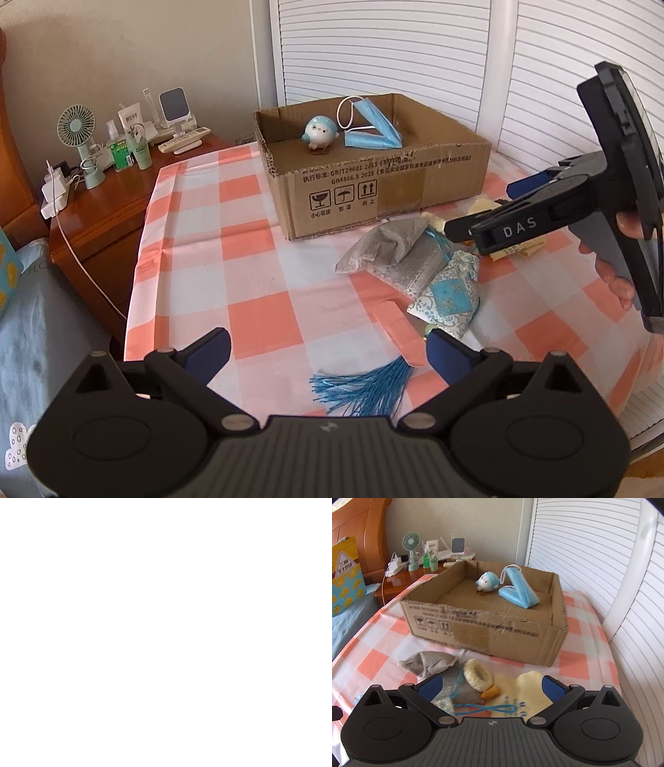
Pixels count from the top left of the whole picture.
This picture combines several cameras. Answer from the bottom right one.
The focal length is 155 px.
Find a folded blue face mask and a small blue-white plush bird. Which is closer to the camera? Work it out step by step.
Folded blue face mask: at (519, 591), depth: about 29.8 cm
Small blue-white plush bird: at (488, 582), depth: about 33.4 cm
Compare the depths: 29.8 < 33.4
Closer: folded blue face mask
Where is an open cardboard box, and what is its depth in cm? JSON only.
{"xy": [485, 631], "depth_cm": 20.3}
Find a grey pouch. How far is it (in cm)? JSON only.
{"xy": [429, 663], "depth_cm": 18.0}
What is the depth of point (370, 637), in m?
0.255
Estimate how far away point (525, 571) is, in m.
0.365
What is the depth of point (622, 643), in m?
0.270
